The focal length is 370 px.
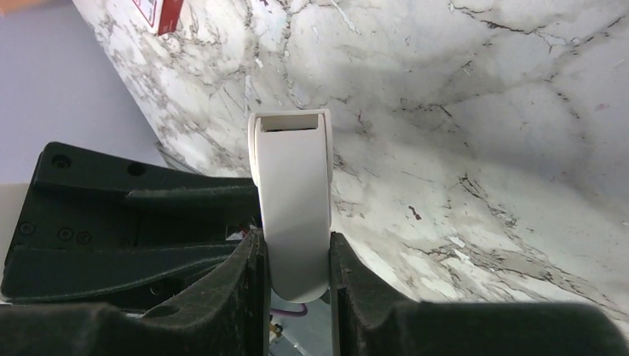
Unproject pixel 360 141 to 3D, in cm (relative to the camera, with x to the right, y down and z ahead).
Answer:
(2.5, -1.9, 20.1)

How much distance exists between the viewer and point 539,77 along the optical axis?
11.1 centimetres

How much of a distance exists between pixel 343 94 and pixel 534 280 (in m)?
0.124

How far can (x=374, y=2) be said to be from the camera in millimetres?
142

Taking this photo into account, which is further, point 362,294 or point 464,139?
point 464,139

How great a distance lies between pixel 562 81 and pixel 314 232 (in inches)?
3.51

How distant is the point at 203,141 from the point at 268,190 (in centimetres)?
35.1

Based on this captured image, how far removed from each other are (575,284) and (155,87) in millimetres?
472

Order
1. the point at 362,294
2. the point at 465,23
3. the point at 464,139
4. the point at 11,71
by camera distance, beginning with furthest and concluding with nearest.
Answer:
the point at 11,71 > the point at 464,139 > the point at 465,23 > the point at 362,294

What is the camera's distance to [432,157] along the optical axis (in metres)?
0.166

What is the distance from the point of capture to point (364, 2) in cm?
14.5

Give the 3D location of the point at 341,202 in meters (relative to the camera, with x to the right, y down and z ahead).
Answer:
(0.019, 0.017, 0.262)

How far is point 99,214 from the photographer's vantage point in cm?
18.2

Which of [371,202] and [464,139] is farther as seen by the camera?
[371,202]

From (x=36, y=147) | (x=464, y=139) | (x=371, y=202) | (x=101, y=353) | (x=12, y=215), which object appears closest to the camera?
(x=101, y=353)

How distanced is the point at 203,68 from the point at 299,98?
0.430ft

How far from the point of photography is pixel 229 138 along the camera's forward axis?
366 millimetres

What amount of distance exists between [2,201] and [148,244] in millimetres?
67

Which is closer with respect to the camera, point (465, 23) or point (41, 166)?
point (465, 23)

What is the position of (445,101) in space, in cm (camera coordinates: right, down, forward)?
(5.0, -2.9, 14.3)

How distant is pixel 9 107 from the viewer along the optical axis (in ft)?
1.872

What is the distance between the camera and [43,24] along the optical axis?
56.9 centimetres

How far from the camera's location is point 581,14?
0.095 metres
